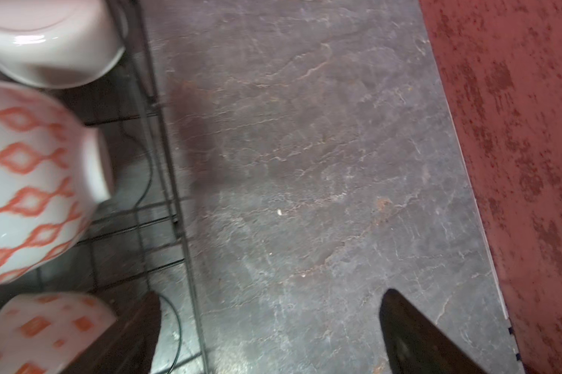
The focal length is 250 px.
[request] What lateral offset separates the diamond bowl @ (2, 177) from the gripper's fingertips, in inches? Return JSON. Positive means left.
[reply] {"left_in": 5.0}
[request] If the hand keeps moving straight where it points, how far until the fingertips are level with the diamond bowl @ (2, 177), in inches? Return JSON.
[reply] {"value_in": 1.6}
